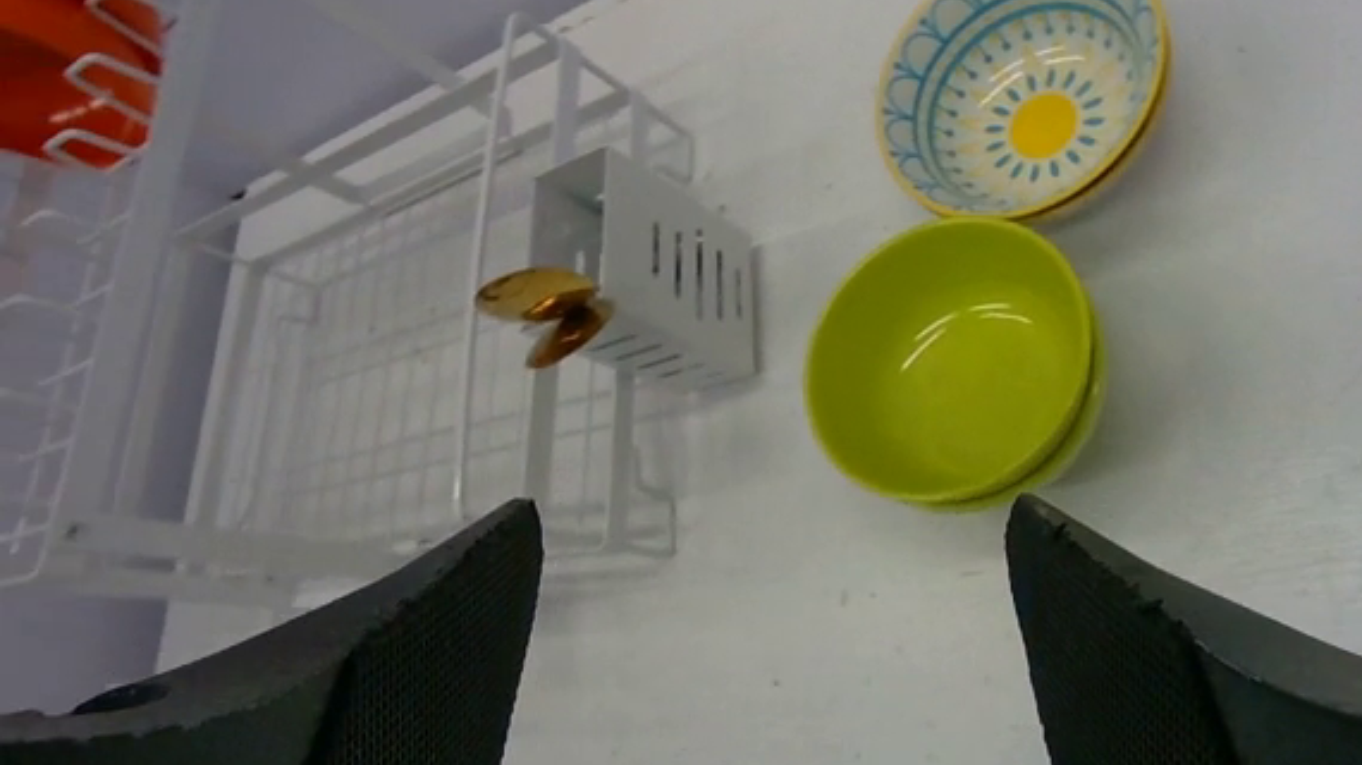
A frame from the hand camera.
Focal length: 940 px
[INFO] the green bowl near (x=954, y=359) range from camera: 40.1 centimetres
